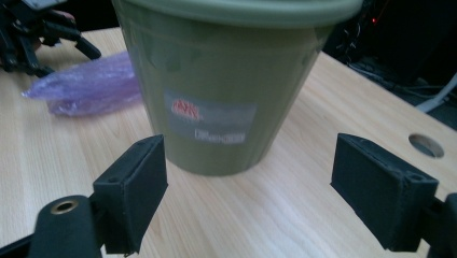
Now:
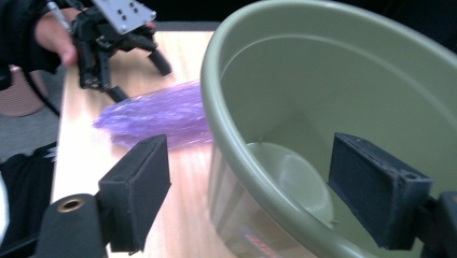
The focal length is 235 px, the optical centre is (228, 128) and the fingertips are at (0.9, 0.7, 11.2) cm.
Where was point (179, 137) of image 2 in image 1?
[117, 96]
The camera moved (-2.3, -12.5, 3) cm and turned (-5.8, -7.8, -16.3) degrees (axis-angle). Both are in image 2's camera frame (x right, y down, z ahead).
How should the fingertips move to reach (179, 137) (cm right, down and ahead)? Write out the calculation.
Match in image 1: (117, 96)
Lens distortion: small
With the camera's turn undone = (117, 96) rotated by (5.8, 7.8, 16.3) degrees = (168, 49)
Shift in y = 49 - 137 = -88 px
Pixels from centre = 49 - 128 = -79 px
Depth = (focal length · move down - pixels from centre · move ahead) / shift = (235 · (-12.5) - (-79) · 3) / (-88) = (-2937.5 - (-237)) / (-88) = -2700.5 / (-88) = 30.7 cm
Right of the camera = (x - centre x) · depth / focal length = (179 - 228) · 30.7 / 235 = -6.4 cm
Down from the camera = (y - centre y) · depth / focal length = (137 - 128) · 30.7 / 235 = 1.2 cm
From the fingertips = (right, down, depth) - fingertips = (-6.4, 1.2, 30.7) - (0.9, 0.7, 11.2) = (-7.3, 0.5, 19.5) cm
If I closed now, would that point be between the fingertips? no
